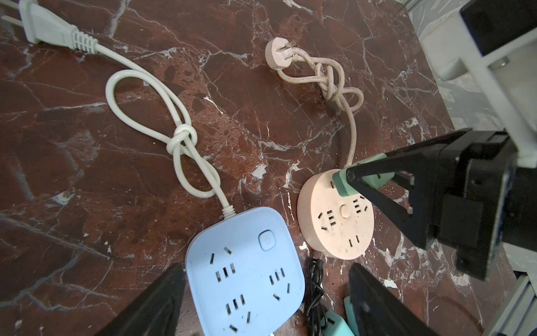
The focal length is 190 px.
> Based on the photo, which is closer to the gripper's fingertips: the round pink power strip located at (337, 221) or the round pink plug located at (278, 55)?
The round pink power strip
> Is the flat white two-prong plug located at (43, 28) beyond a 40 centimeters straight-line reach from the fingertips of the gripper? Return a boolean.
False
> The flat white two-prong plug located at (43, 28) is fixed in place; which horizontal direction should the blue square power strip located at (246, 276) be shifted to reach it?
Left
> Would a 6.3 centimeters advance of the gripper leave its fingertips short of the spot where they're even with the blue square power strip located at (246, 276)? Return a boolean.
False
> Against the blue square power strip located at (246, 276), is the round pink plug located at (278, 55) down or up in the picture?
Up
